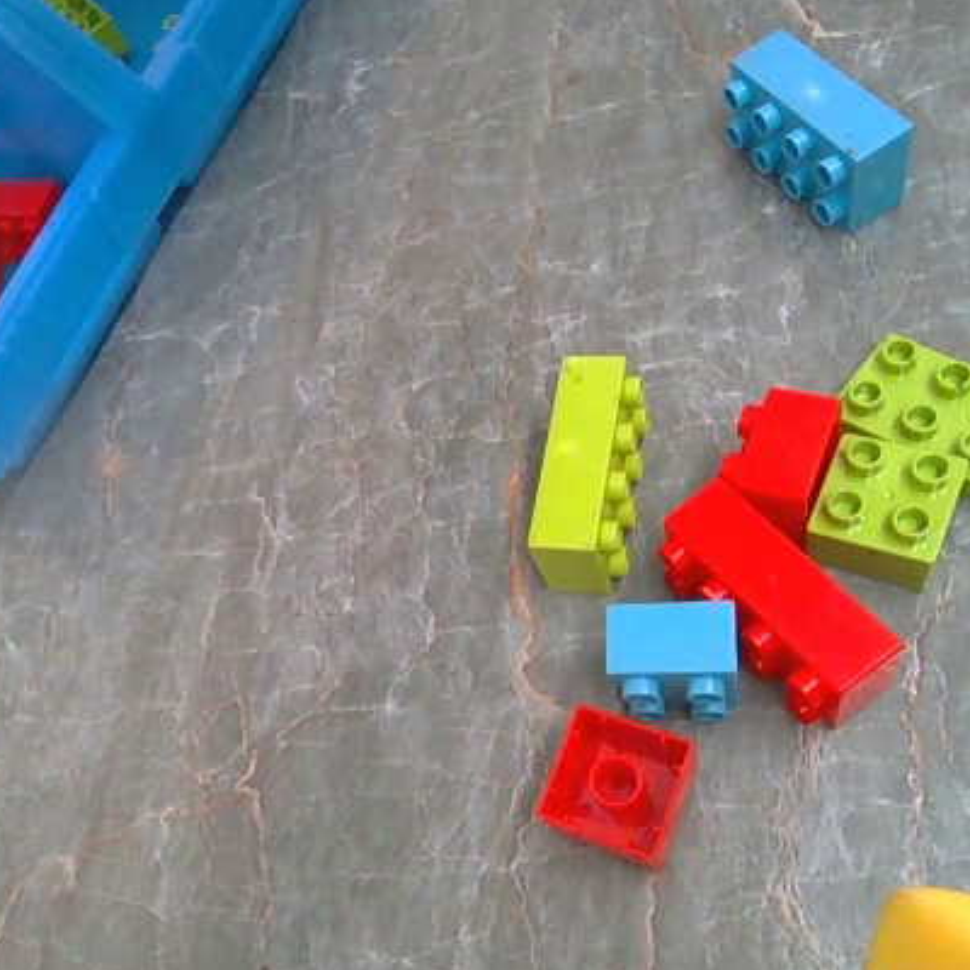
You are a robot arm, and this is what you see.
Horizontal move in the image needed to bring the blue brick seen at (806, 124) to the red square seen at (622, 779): left.
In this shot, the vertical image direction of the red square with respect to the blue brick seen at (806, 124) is down.
